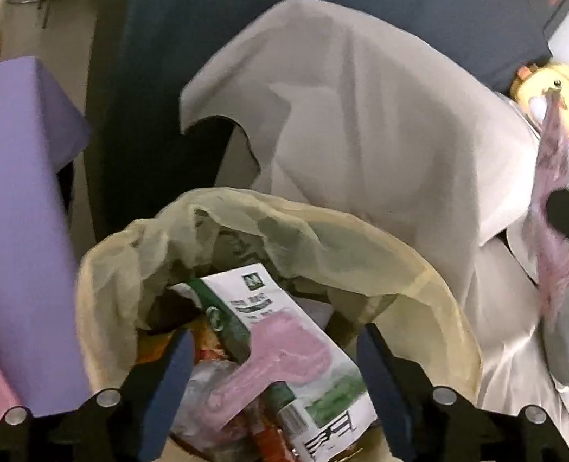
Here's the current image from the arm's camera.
Given point (232, 119) and point (238, 456), return the one farther from the camera. Point (232, 119)
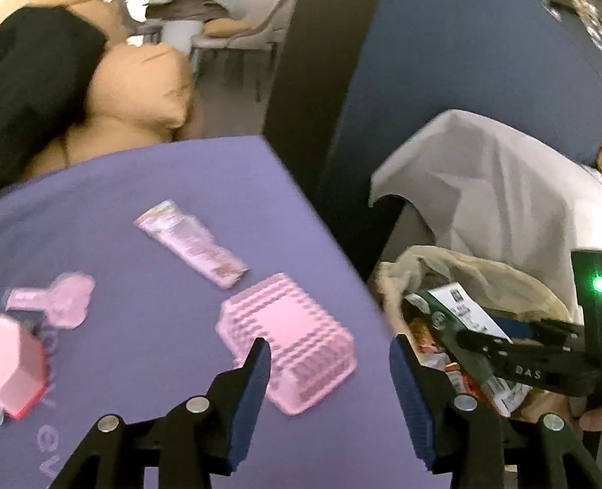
Given the dark blue panel at (458, 75) and the carton at (463, 302), return the one farther from the camera. The dark blue panel
